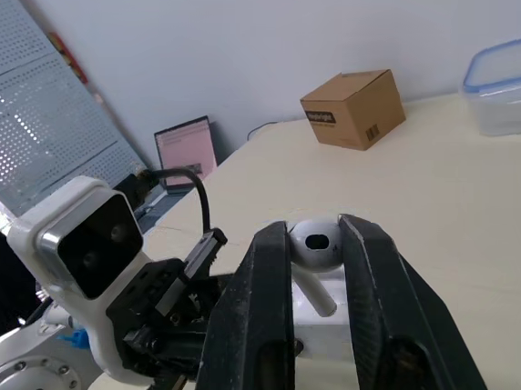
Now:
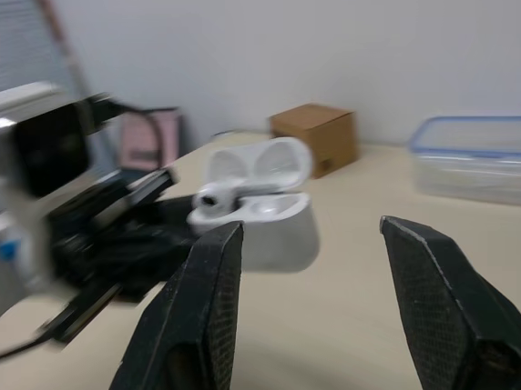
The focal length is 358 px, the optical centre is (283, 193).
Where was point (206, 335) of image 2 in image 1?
on the gripper
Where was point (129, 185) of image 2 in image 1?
moved
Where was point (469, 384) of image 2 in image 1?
on the gripper
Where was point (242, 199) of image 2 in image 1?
moved
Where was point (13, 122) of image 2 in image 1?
moved
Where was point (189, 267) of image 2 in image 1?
on the gripper
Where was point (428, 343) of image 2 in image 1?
on the gripper
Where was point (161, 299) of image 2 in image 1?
on the gripper
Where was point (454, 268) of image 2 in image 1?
on the gripper
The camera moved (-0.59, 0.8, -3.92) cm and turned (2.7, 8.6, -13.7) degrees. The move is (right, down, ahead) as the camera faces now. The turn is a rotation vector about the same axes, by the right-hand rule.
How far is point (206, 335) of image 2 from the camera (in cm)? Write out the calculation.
Same point in image 1: it moves with the camera, so can't triangulate
Estimated depth ≈ 6.0 cm
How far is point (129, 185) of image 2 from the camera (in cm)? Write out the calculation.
Same point in image 1: it moved, so can't triangulate
Estimated depth ≈ 19.3 cm
